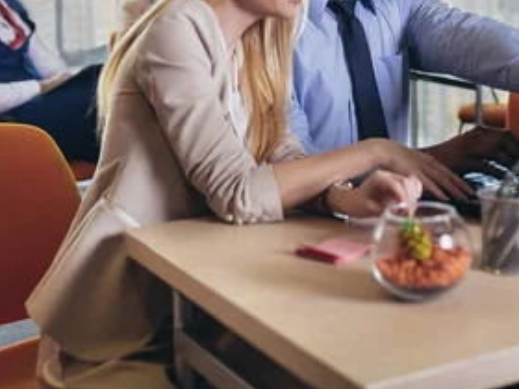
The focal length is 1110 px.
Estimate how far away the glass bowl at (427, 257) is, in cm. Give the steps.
Edges: (370, 251), (471, 251)
Actual size ≈ 12.3 cm
Size in the image = 471 - 370 = 101 px
Distance = focal length × actual size / size in the image = 1110 × 12.3 / 101 = 135.2 cm
